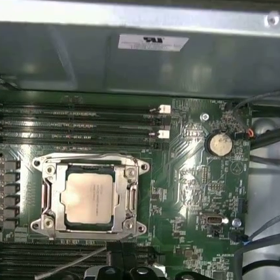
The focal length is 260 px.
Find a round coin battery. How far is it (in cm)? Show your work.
Pixel: (219, 144)
Edge pixels: (206, 137), (231, 150)
Span in the image = sqrt((231 - 206)^2 + (150 - 137)^2) = 28 px
Actual span ≈ 2.4 cm
Depth = focal length * actual span / span in the image = 260 * 2.4 / 28 = 22.3 cm
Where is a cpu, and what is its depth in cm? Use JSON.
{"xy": [88, 199], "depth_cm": 22.5}
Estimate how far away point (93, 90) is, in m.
0.22
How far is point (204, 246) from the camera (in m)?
0.24
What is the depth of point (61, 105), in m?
0.23
